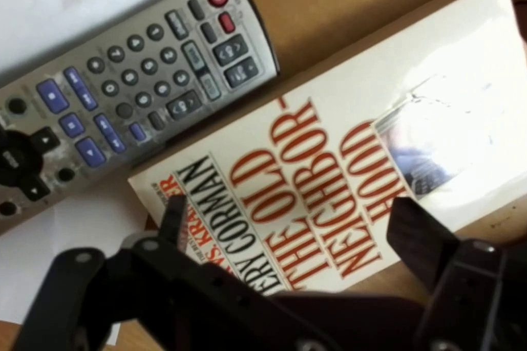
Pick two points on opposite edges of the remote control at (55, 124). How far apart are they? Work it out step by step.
True size ≈ 5.0 cm
Endpoints: (27, 73), (88, 184)
Apparent size = sqrt((88 - 27)^2 + (184 - 73)^2) = 127 px
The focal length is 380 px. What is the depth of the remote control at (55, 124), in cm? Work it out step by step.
Distance from the camera = focal length * true size / apparent size = 380 * 5.0 / 127 = 15.0 cm
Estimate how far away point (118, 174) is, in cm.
17.7
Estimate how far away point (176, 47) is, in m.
0.15
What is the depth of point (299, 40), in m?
0.17
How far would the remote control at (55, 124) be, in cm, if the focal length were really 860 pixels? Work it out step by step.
Distance from the camera = focal length * true size / apparent size = 860 * 5.0 / 127 = 33.9 cm
